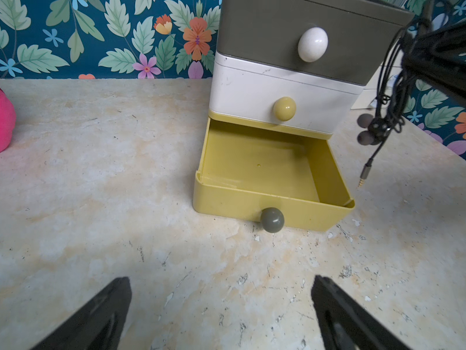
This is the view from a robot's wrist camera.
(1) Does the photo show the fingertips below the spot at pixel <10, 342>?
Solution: No.
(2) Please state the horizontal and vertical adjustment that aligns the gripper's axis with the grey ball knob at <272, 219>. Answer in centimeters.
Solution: 5.5 cm right, 5.7 cm down.
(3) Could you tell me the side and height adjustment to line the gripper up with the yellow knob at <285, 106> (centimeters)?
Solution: 7.7 cm right, 5.0 cm up.
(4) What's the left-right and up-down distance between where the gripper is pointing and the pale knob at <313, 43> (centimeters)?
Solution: 9.0 cm right, 11.2 cm up.
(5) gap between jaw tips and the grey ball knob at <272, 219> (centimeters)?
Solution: About 14.5 cm.
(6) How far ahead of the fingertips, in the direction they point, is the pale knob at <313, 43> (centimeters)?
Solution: About 17.1 cm.
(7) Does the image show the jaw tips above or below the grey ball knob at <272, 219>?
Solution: Below.
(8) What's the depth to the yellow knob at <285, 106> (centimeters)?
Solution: About 24.8 cm.
